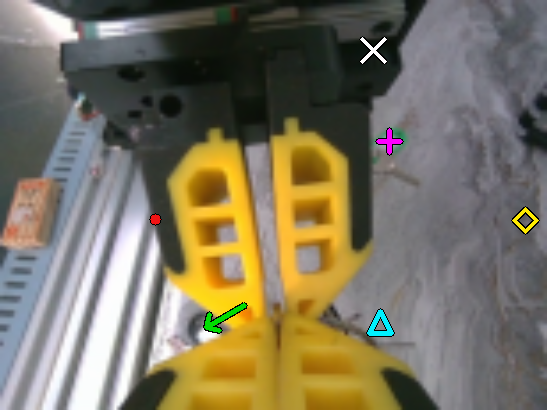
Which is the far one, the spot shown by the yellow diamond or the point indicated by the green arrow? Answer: The spot shown by the yellow diamond.
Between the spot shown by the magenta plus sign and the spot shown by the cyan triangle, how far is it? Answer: Approximately 17.0 centimetres.
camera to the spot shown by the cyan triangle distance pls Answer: Approximately 24.9 centimetres.
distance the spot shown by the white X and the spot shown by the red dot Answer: Approximately 8.3 centimetres.
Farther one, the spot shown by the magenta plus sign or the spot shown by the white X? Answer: The spot shown by the magenta plus sign.
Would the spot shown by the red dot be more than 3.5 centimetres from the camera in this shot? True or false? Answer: True.
